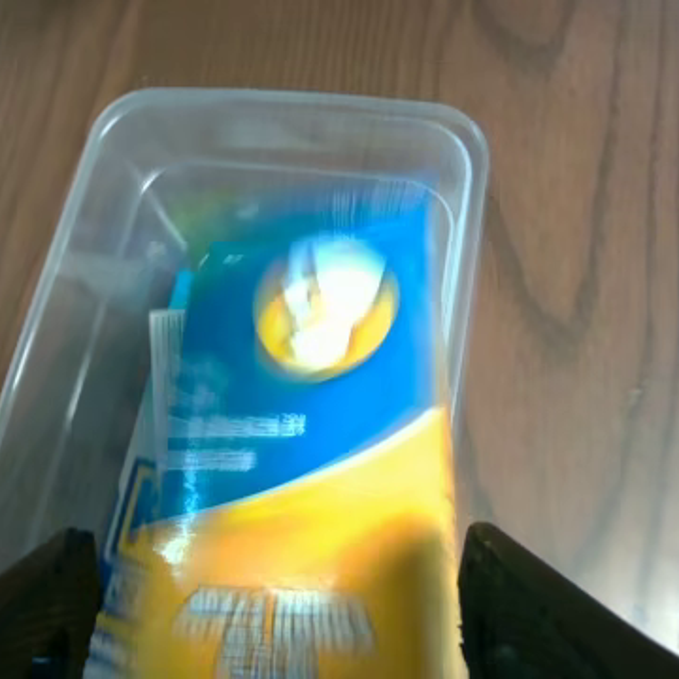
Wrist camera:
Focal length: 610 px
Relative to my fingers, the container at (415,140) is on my right.
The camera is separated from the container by 30 cm.
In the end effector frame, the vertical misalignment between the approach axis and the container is 3 cm up.
